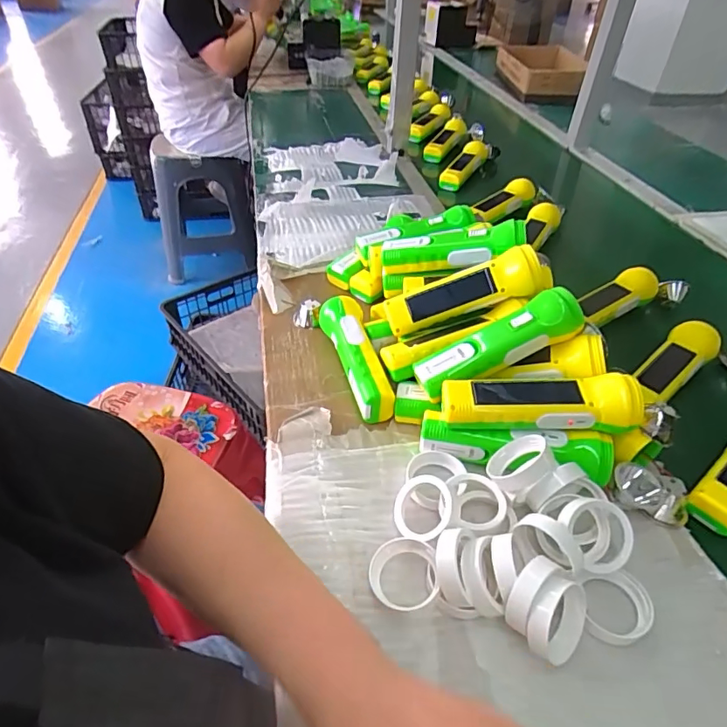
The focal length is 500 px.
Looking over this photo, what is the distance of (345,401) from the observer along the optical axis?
0.523 meters

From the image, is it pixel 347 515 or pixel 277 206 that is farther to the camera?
pixel 277 206

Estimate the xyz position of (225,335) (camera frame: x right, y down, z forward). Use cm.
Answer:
(-40.5, -8.3, 144.9)

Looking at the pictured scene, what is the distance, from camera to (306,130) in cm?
121.5

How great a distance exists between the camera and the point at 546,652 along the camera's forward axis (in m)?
0.333

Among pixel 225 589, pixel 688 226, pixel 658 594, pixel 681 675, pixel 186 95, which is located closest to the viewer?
pixel 225 589

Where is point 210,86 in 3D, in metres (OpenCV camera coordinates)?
(-0.360, -0.647, 1.158)

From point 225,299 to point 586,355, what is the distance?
1.193 metres

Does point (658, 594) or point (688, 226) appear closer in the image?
point (658, 594)

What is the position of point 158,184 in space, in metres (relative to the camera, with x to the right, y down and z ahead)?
(-0.604, -0.525, 1.456)

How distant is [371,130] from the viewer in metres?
1.042

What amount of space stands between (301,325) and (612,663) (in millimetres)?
442

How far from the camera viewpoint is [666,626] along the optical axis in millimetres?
356

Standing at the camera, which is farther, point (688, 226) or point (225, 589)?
point (688, 226)

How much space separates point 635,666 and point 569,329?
0.847 feet

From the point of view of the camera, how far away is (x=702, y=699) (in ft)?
1.064

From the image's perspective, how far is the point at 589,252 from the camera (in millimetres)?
902

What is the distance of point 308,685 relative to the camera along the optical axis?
0.237m

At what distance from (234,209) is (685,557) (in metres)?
1.501

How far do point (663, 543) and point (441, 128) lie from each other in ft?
2.759

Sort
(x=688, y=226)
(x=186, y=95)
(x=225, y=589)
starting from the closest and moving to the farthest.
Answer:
(x=225, y=589)
(x=688, y=226)
(x=186, y=95)

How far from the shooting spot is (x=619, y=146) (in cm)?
104.0

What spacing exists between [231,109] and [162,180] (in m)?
0.320
